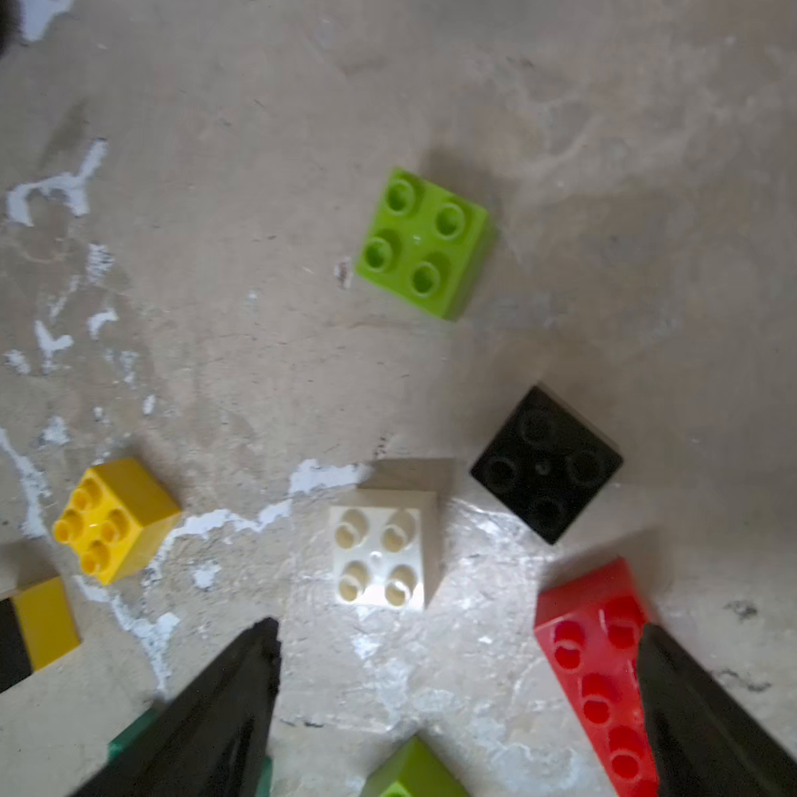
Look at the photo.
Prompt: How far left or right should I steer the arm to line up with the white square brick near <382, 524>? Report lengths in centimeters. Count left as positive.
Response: 2.2

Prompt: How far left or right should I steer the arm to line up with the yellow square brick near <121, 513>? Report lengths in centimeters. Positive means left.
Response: 12.5

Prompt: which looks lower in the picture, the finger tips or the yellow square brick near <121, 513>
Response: the finger tips

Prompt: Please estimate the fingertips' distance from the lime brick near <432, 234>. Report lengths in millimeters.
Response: 101

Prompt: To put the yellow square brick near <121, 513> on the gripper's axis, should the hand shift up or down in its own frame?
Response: down

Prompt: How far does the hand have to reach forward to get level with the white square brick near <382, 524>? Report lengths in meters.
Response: 0.048

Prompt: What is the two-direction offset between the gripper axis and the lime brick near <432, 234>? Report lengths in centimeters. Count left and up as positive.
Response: (0.6, 6.9)

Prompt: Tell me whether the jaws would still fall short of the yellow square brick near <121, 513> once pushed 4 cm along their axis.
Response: yes

